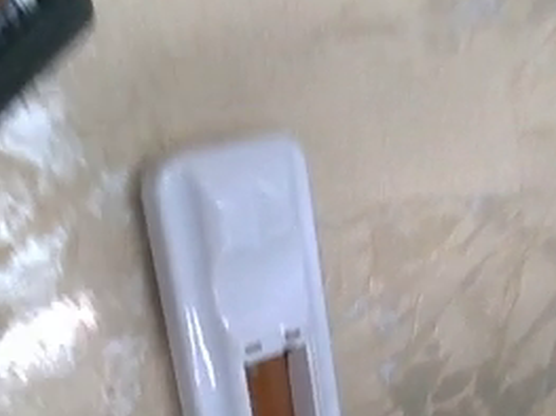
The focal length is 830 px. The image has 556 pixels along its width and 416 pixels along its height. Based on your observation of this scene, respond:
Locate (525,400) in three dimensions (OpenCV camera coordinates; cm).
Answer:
(9.8, 7.6, 32.1)

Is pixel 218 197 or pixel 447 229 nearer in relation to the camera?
pixel 218 197

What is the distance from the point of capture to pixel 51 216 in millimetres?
217

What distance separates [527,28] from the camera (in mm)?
311

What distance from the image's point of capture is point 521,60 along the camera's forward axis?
1.017 ft

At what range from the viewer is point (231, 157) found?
226 millimetres

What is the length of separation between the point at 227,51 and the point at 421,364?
0.128 metres

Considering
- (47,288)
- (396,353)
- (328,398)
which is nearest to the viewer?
(47,288)

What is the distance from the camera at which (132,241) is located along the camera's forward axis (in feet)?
0.754

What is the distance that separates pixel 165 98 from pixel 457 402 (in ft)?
0.513

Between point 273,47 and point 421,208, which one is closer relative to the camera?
point 273,47

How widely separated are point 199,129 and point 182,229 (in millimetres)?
35

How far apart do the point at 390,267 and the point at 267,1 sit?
0.094 meters

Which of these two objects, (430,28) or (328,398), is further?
(430,28)

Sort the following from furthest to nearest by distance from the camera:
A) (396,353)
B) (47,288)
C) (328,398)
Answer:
1. (396,353)
2. (328,398)
3. (47,288)

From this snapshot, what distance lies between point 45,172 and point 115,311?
42mm

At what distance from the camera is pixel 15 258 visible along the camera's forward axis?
0.212 m

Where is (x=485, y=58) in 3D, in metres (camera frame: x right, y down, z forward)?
(0.072, -0.051, 0.300)

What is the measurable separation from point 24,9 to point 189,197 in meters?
0.060

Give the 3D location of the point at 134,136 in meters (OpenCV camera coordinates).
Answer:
(-0.039, -0.019, 0.229)

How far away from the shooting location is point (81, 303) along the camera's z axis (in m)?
0.222

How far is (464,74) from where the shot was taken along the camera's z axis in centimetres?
29.5

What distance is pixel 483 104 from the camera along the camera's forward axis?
0.301 meters
